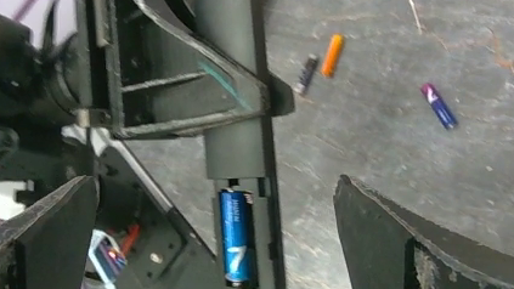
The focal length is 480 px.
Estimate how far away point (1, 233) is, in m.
0.099
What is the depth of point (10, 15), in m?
0.672
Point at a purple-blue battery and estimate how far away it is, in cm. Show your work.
Pixel: (429, 90)
Edges: (424, 84), (453, 127)
Size in pixels = √((453 - 424)² + (127 - 84)²) = 52 px
Physical size ≈ 4.4 cm
Depth = focal length × physical size / size in pixels = 480 × 4.4 / 52 = 40.6 cm
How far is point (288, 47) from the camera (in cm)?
51.6
